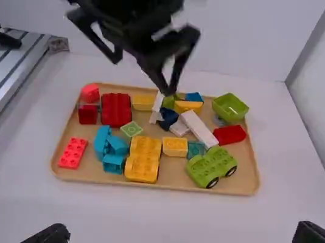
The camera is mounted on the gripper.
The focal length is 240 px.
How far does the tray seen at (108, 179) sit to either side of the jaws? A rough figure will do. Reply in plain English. 13 cm left to line up with the tray seen at (108, 179).
